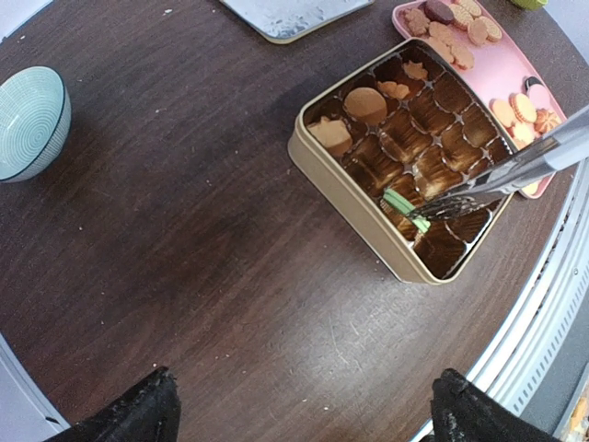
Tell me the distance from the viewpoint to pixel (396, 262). Pixel (396, 262) sits about 25.8 centimetres away.
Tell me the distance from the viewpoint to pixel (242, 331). Pixel (242, 331) sits about 24.7 centimetres away.
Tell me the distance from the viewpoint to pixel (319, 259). Pixel (319, 259) sits about 26.8 centimetres away.
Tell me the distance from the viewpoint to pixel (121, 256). Pixel (121, 256) sits about 23.6 centimetres away.
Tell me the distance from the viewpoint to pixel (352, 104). Pixel (352, 104) sits about 25.4 centimetres away.
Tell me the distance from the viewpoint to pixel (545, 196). Pixel (545, 196) sits about 33.6 centimetres away.
